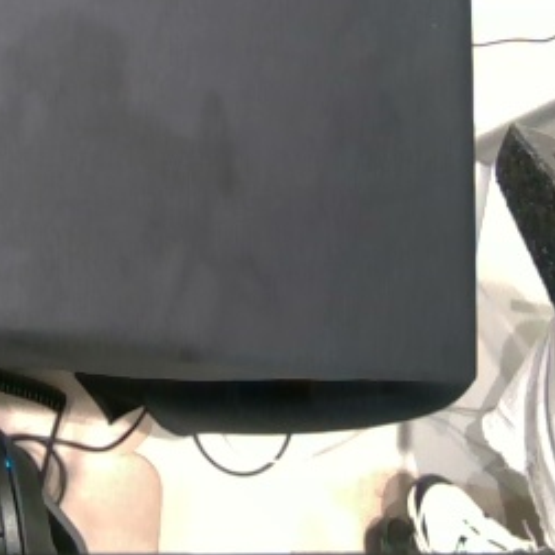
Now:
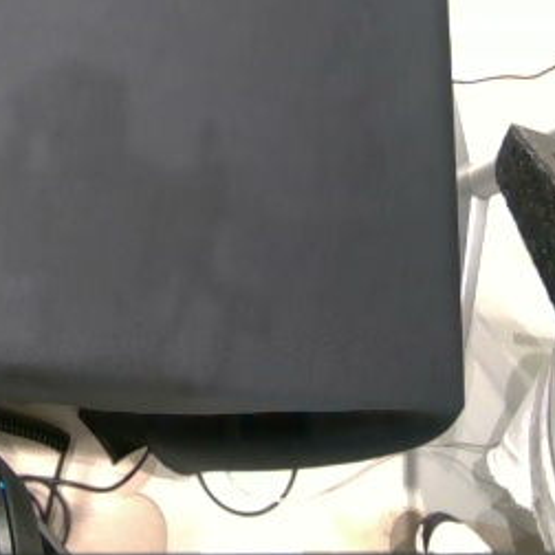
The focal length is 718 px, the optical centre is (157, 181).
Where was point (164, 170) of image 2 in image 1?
[171, 130]
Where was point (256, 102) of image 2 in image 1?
[268, 60]
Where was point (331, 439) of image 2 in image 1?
[335, 407]
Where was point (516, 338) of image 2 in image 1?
[513, 304]
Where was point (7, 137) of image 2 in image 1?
[7, 93]
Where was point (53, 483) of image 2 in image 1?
[50, 442]
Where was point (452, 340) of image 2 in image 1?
[464, 310]
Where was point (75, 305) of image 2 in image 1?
[78, 269]
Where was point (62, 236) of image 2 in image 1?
[64, 198]
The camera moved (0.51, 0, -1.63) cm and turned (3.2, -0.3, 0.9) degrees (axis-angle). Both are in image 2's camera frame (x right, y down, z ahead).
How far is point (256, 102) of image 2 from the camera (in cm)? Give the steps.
Same point in image 1: (268, 60)
Lens distortion: small
With the camera's turn undone = (268, 60) rotated by (-3.2, 0.3, -0.9) degrees = (269, 99)
Shift in x = 269 - 256 = 13 px
Pixels from centre = 269 - 157 = 112 px
Depth = (focal length · move right - pixels from centre · move ahead) / shift = (718 · 0.51 - 112 · (-1.63)) / 13 = (366.18 - (-182.56)) / 13 = 548.74 / 13 = 42.2 cm
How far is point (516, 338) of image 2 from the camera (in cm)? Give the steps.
Same point in image 1: (513, 304)
Lens distortion: small
With the camera's turn undone = (513, 304) rotated by (-3.2, 0.3, -0.9) degrees = (524, 340)
Shift in x = 524 - 516 = 8 px, too small to triangulate
Depth ≈ 131.2 cm
